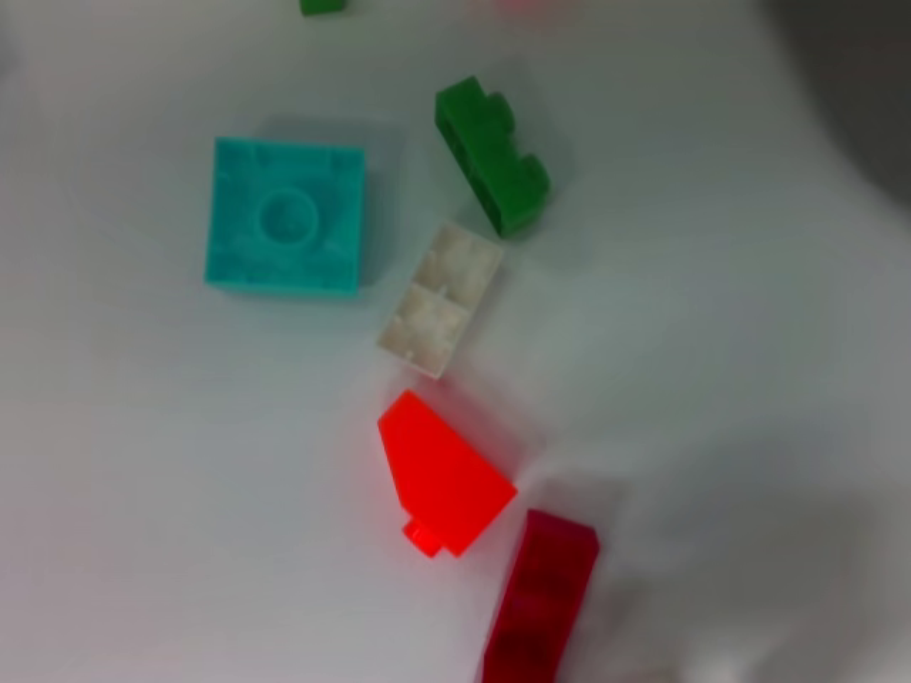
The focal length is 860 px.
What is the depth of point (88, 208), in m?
0.194
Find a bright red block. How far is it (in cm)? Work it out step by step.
Position in the image: (444, 477)
Opposite edges: (380, 438), (482, 531)
Span in the image = sqrt((482 - 380)^2 + (531 - 438)^2) = 138 px
True span: about 2.9 cm
Distance = focal length * true span / span in the image = 860 * 2.9 / 138 = 18.1 cm
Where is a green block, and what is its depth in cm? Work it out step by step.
Position in the image: (491, 135)
Opposite edges: (455, 84), (533, 223)
Span in the image = sqrt((533 - 455)^2 + (223 - 84)^2) = 159 px
True span: about 3.4 cm
Distance = focal length * true span / span in the image = 860 * 3.4 / 159 = 18.4 cm
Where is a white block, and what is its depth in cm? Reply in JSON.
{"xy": [443, 299], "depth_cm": 18.5}
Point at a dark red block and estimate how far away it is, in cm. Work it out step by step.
Position in the image: (541, 599)
Opposite edges: (502, 593), (577, 618)
Span in the image = sqrt((577 - 502)^2 + (618 - 593)^2) = 79 px
True span: about 1.6 cm
Distance = focal length * true span / span in the image = 860 * 1.6 / 79 = 17.4 cm
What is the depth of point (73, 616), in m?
0.183
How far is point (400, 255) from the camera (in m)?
0.195
